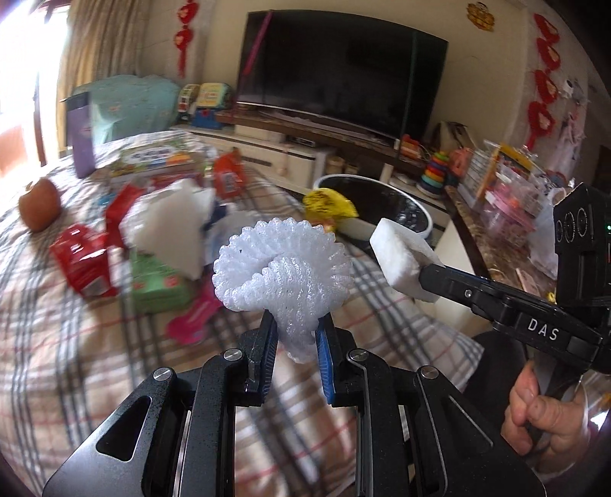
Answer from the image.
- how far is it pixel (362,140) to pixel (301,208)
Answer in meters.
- 1.01 meters
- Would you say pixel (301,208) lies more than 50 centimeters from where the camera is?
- no
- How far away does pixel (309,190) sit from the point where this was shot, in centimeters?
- 129 centimeters
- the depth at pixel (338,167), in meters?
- 1.20 meters
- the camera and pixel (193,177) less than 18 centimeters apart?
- no
